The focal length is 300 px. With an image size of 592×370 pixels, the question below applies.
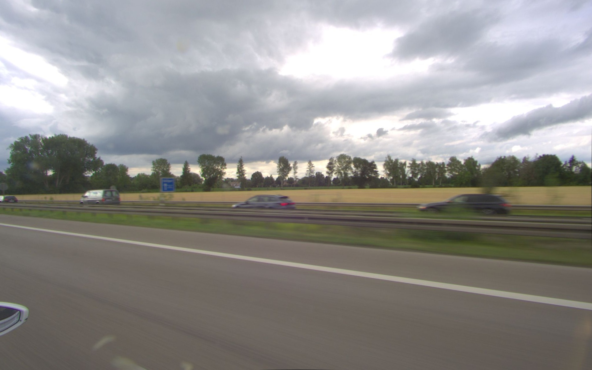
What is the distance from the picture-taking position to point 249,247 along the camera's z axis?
860 cm

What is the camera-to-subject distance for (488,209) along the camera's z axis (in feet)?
56.4

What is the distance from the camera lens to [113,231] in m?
12.2

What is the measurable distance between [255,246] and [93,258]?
3.93m

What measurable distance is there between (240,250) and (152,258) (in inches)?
83.6

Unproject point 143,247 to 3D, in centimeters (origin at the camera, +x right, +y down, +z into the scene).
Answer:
(-436, 156, 865)

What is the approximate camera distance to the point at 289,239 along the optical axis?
32.5 feet

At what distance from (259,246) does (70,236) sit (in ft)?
24.4

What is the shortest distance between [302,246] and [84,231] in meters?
9.55

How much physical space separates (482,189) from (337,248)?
66.4ft

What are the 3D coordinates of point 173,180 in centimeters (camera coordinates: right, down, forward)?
(-1640, -131, 4052)

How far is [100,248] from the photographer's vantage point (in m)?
8.50

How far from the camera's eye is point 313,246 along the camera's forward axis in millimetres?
8659

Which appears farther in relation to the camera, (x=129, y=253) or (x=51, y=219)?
(x=51, y=219)

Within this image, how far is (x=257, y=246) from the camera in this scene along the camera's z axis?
861 cm

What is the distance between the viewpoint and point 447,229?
315 inches

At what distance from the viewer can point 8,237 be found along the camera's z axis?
10.6 metres

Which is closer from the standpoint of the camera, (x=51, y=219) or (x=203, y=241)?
(x=203, y=241)

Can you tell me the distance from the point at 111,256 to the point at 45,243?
3.85 metres

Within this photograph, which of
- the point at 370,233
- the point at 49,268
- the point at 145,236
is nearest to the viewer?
the point at 49,268

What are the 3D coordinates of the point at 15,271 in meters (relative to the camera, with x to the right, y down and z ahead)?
(-5.52, 1.53, 5.94)

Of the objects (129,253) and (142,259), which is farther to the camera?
(129,253)

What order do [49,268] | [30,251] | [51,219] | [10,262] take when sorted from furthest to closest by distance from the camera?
[51,219] → [30,251] → [10,262] → [49,268]
